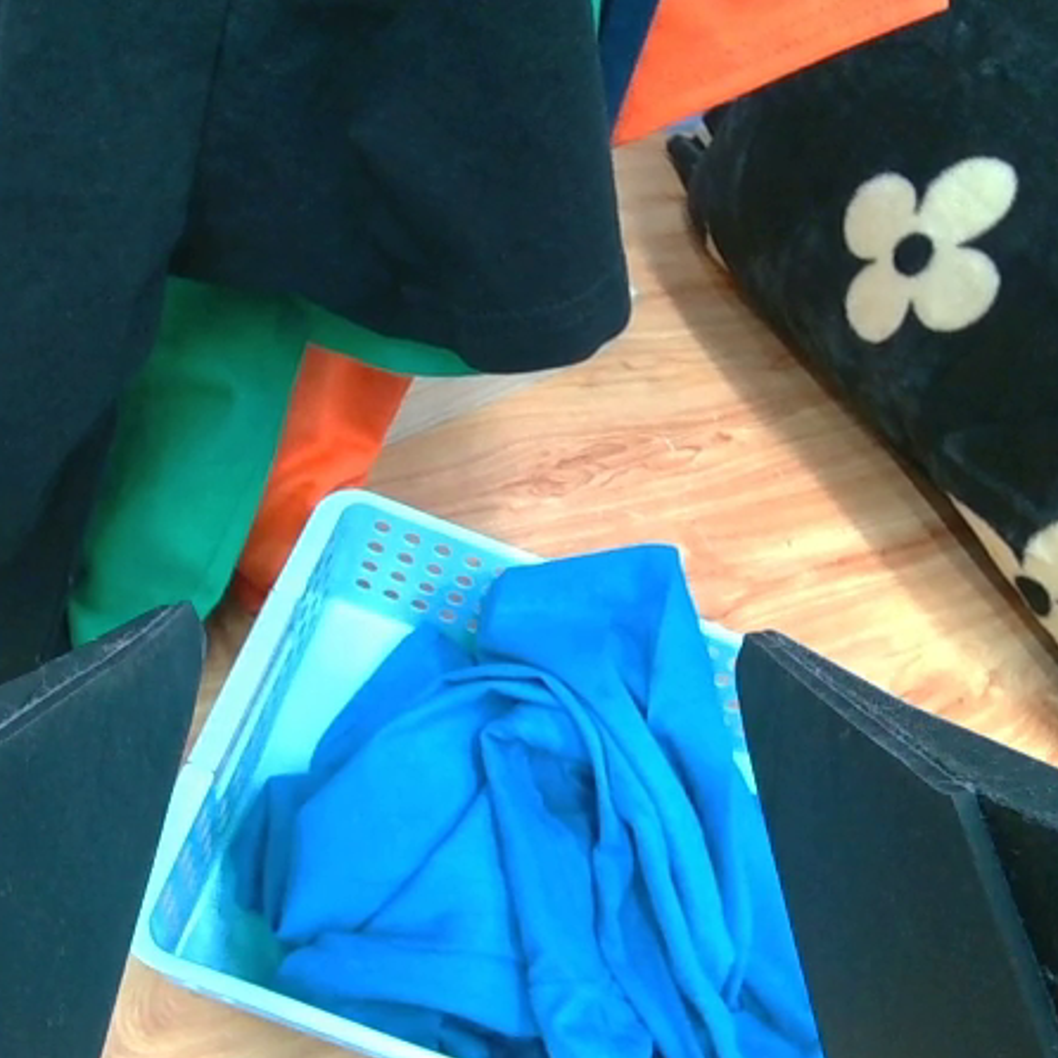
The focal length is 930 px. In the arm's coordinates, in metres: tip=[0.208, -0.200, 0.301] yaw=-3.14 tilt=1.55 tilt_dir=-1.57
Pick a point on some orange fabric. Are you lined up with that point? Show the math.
Orange fabric: pixel (746, 20)
Going straight down, the gripper lands at: (299, 971)
Error right in the image ≈ 0.078 m
Error up in the image ≈ 0.231 m
Image right, in the arm's axes = (cos(yaw), sin(yaw)) = (cos(-3.14), sin(-3.14)) = (-1.000, -0.002)
Image up, in the arm's axes = (-sin(yaw), cos(yaw)) = (0.002, -1.000)
Move = error right * image right + error up * image up = 0.078 * (-1.000, -0.002) + 0.231 * (0.002, -1.000) = (-0.078, -0.231) m
Target = tip + move = (0.208, -0.200) + (-0.078, -0.231) = (0.130, -0.431) m
Distance to move = sqrt((-0.078)^2 + (-0.231)^2) = 0.244 m
Lined up (within 0.02 m)? 0.244 >= 0.02, so no
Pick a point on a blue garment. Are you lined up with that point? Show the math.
Blue garment: pixel (513, 869)
Going straight down, the gripper lands at: (299, 971)
Error right in the image ≈ 0.070 m
Error up in the image ≈ 0.035 m
Image right, in the arm's axes = (cos(yaw), sin(yaw)) = (cos(-3.14), sin(-3.14)) = (-1.000, -0.002)
Image up, in the arm's axes = (-sin(yaw), cos(yaw)) = (0.002, -1.000)
Move = error right * image right + error up * image up = 0.070 * (-1.000, -0.002) + 0.035 * (0.002, -1.000) = (-0.070, -0.035) m
Target = tip + move = (0.208, -0.200) + (-0.070, -0.035) = (0.138, -0.235) m
Distance to move = sqrt((-0.070)^2 + (-0.035)^2) = 0.078 m
Lined up (within 0.02 m)? 0.078 >= 0.02, so no
